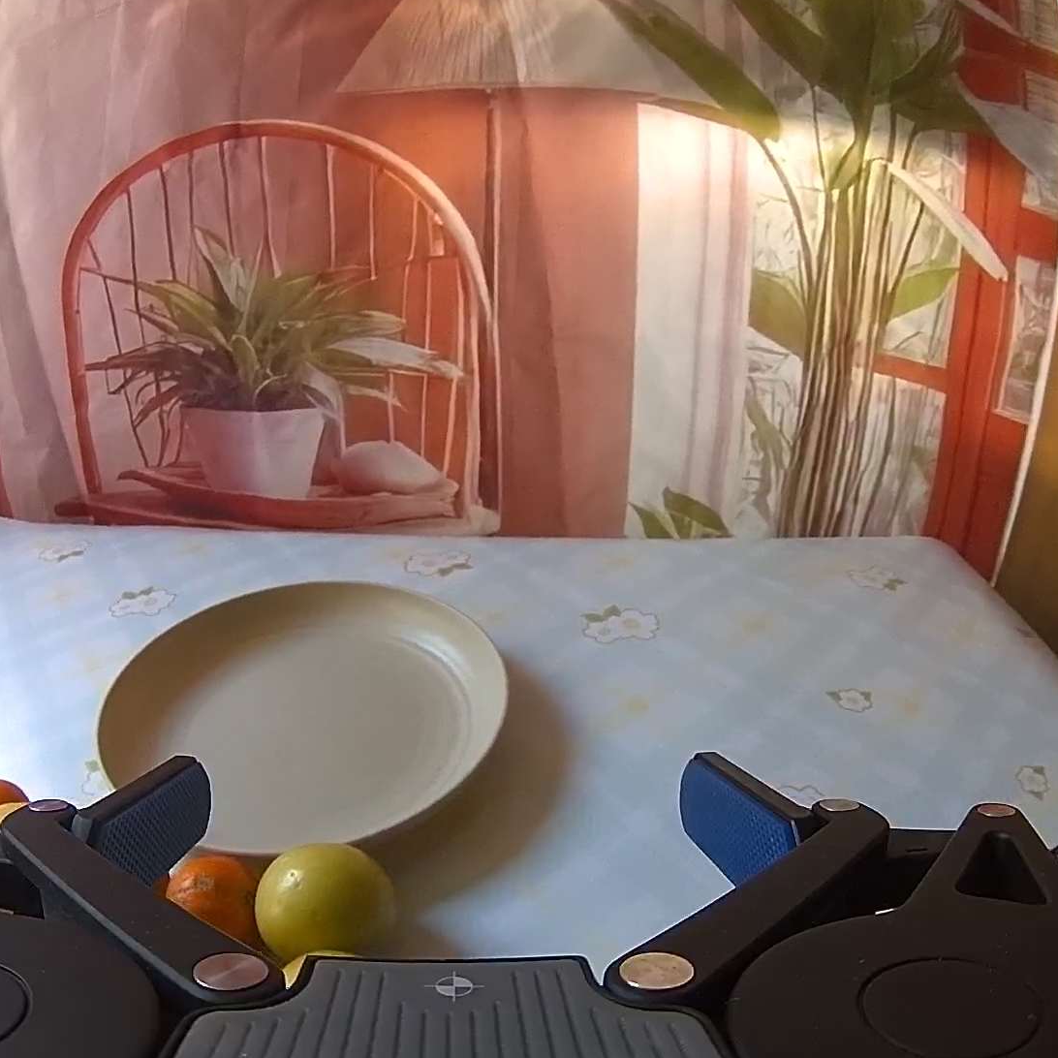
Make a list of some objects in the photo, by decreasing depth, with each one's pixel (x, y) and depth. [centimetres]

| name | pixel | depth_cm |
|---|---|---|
| beige round plate | [336, 712] | 35.3 |
| orange fruit | [219, 890] | 22.6 |
| yellow fruit | [316, 897] | 21.4 |

